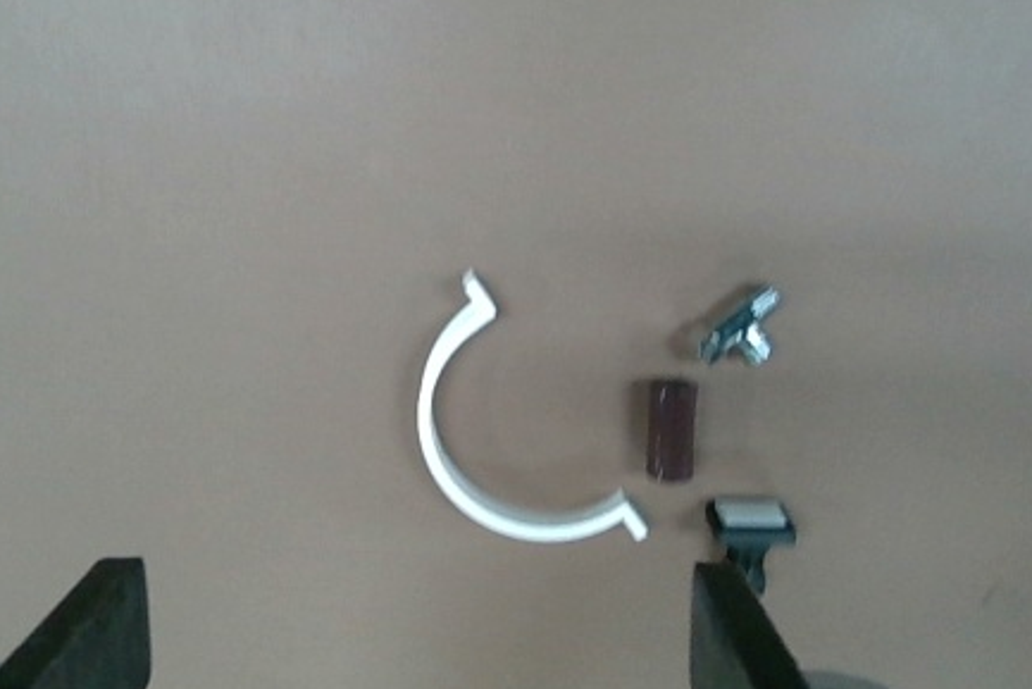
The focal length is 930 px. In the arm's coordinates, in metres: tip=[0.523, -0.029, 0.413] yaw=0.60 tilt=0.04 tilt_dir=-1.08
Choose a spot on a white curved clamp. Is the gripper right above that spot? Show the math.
White curved clamp: pixel (487, 511)
Going straight down, the gripper lands at: (463, 280)
Gap right in the picture: about 0.012 m
Gap up in the picture: about -0.147 m
Picture right, in the arm's axes = (cos(yaw), sin(yaw)) = (cos(0.60), sin(0.60)) = (0.825, 0.565)
Picture up, in the arm's axes = (-sin(yaw), cos(yaw)) = (-0.565, 0.825)
Move = gap right * picture right + gap up * picture up = 0.012 * (0.825, 0.565) + (-0.147) * (-0.565, 0.825) = (0.093, -0.114) m
New position = tip + move = (0.523, -0.029) + (0.093, -0.114) = (0.616, -0.143) m
Distance to move = sqrt(0.093^2 + (-0.114)^2) = 0.147 m
Lined up (within 0.02 m)? 0.147 >= 0.02, so no
